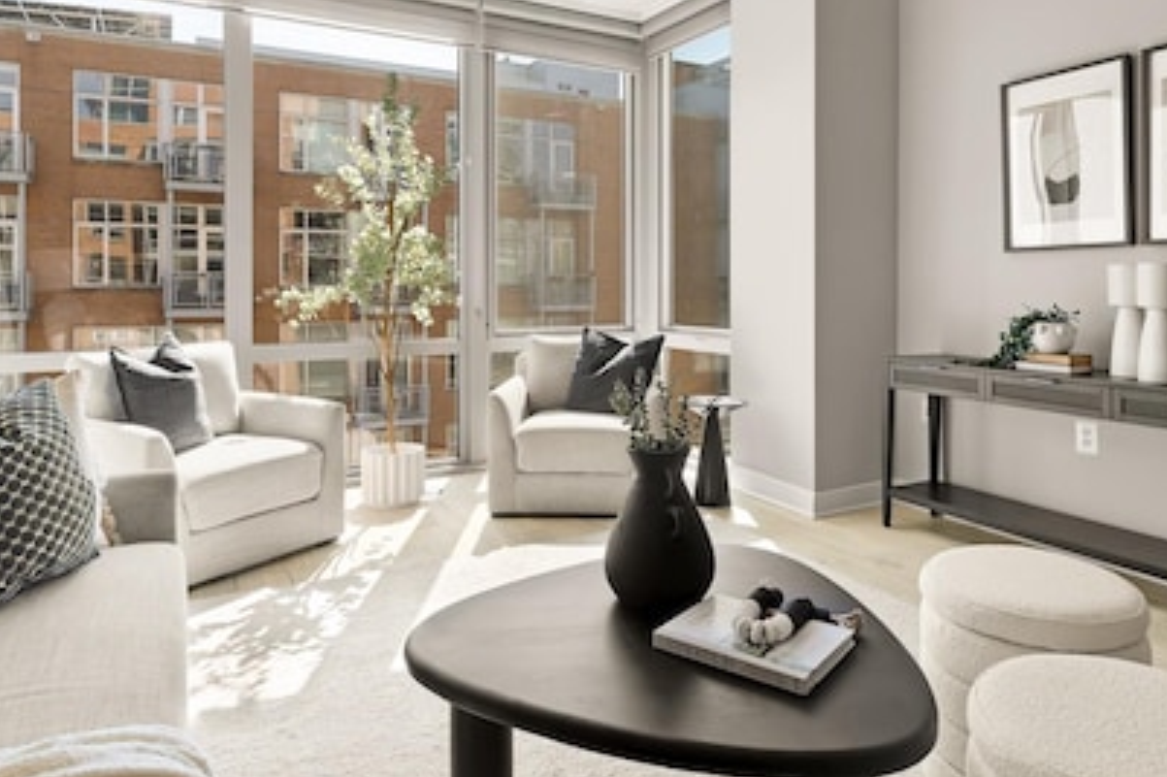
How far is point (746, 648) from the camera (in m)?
1.500
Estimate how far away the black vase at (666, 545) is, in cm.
171.5
